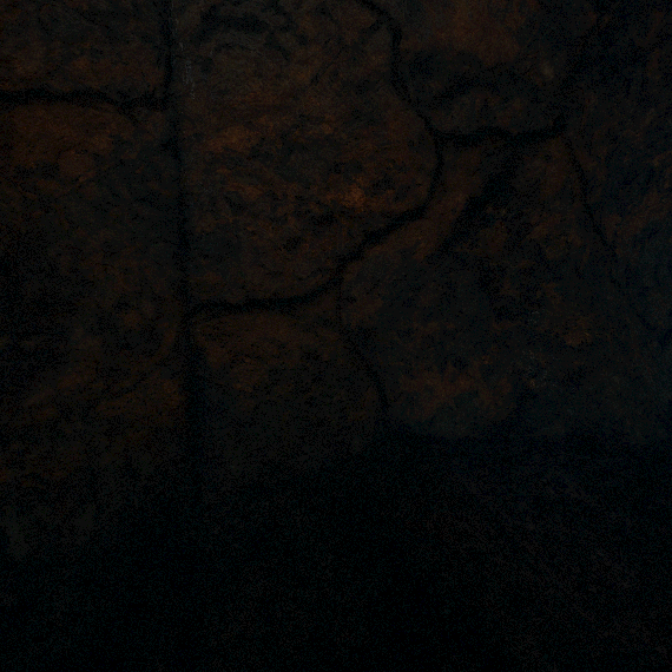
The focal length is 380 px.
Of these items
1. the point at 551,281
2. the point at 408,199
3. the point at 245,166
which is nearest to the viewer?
the point at 245,166

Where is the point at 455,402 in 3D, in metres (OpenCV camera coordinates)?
(1.02, 0.56, 3.25)

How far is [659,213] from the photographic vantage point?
413 centimetres

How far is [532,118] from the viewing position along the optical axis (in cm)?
301

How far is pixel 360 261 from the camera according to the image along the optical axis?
9.41ft

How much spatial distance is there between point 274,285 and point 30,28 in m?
1.88

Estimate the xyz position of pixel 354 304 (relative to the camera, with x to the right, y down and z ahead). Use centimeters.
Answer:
(14, -25, 298)

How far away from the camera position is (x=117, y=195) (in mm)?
2298

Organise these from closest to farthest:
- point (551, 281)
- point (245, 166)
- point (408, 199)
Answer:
point (245, 166) < point (408, 199) < point (551, 281)

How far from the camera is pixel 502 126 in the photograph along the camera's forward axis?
3.02m

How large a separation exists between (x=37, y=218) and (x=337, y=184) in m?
1.82

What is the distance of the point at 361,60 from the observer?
239 centimetres

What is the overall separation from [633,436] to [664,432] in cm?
38

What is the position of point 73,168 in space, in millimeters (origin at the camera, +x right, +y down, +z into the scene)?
(-1542, -988, 2165)

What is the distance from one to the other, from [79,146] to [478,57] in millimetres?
2844

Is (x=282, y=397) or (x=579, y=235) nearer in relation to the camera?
(x=282, y=397)

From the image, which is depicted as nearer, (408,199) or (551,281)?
(408,199)

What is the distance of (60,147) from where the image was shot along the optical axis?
2.11 m

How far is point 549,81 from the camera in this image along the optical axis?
294 cm

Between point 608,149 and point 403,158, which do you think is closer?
point 403,158

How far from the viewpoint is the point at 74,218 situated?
7.28 feet

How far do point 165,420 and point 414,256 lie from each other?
7.11ft

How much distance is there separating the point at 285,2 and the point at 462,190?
5.80ft
